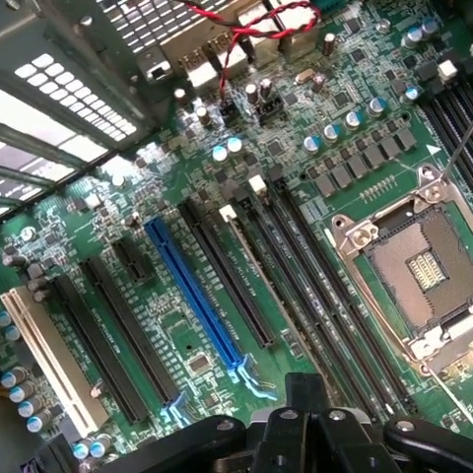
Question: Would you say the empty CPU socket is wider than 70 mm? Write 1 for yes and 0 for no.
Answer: 0

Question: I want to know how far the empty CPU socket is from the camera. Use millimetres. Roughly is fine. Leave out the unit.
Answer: 218

